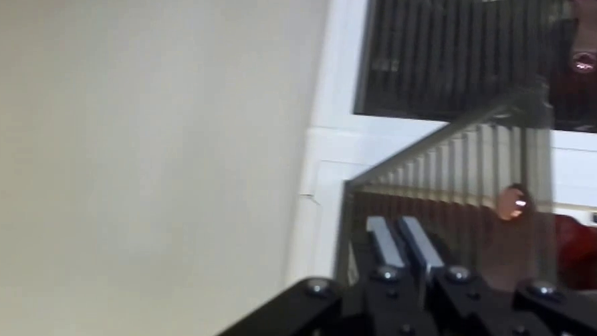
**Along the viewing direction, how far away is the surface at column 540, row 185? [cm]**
Around 20.1 cm

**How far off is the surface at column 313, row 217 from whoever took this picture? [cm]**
Around 39.4 cm

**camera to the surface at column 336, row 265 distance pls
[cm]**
Around 37.8 cm

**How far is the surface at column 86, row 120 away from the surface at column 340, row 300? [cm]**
Around 73.6 cm

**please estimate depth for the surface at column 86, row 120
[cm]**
Around 76.1 cm

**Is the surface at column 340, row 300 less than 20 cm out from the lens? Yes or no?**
Yes

